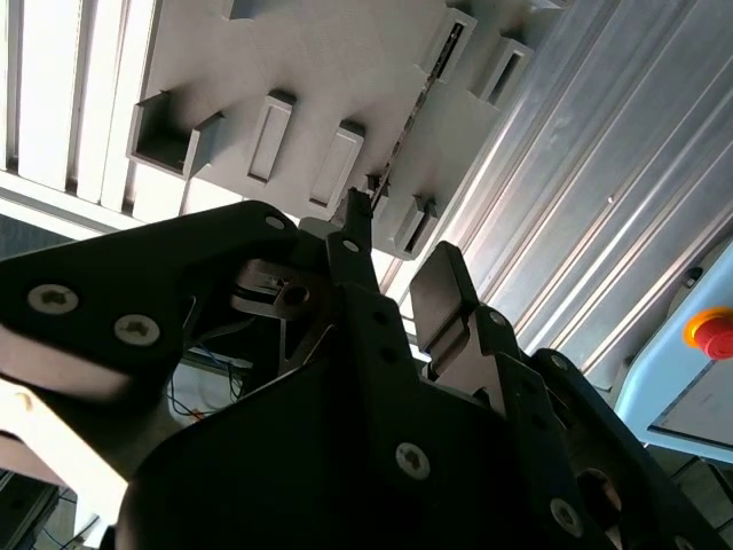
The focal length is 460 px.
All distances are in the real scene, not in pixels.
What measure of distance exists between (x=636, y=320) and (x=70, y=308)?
0.407m

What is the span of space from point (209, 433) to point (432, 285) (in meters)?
0.097

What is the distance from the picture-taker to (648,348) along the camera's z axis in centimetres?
34.4

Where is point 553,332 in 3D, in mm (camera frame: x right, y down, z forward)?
(159, 52, 381)

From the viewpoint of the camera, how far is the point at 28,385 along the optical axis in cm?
6.5

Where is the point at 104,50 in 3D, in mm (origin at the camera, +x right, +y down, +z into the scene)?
(-160, -136, 276)

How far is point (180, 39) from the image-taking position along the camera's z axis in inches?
10.51

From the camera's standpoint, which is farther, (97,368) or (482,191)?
(482,191)

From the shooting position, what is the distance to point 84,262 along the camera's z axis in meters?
0.076

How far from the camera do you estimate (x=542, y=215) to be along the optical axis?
326 mm

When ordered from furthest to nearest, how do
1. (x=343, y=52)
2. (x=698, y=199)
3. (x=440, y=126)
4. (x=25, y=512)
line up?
(x=25, y=512) > (x=698, y=199) > (x=440, y=126) > (x=343, y=52)

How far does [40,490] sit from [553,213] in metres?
2.125

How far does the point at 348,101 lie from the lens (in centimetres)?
28.3

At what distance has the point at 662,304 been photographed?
0.362m

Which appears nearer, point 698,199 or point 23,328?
point 23,328

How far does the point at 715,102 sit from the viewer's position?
0.284m

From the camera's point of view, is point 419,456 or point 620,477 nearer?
point 419,456

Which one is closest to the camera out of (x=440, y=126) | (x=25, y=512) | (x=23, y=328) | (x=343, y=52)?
(x=23, y=328)

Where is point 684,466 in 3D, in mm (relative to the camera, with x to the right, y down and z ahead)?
(1072, 657, 1506)

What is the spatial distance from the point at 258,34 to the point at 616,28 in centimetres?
21.0

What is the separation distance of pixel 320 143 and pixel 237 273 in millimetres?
211

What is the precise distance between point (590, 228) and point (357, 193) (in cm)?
24.4

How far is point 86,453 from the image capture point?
2.50 inches
